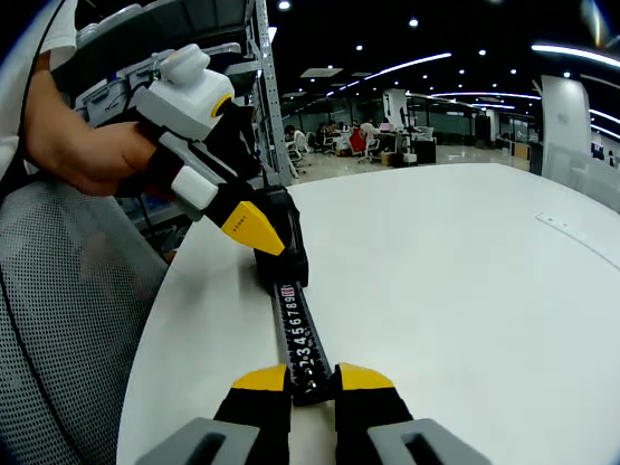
Please compare the blade seen at (301, 334) and pixel (437, 259) and say which is nearer to the camera.
The blade seen at (301, 334).
How far back from the lens is pixel (165, 399)?
Roughly 10.8 centimeters.
Can you tell how far pixel (450, 290) is from the camera?
Roughly 17.3 centimeters.
Identify the one closer to the camera: pixel (442, 335) or pixel (152, 344).
Pixel (442, 335).
What is the depth value of pixel (466, 110)?
Roughly 473.1 centimeters.
What's the depth of pixel (349, 143) in this frame?
Roughly 499.6 centimeters.
what's the real distance the blade seen at (301, 334) to pixel (442, 335)
Roughly 9.8 centimeters.
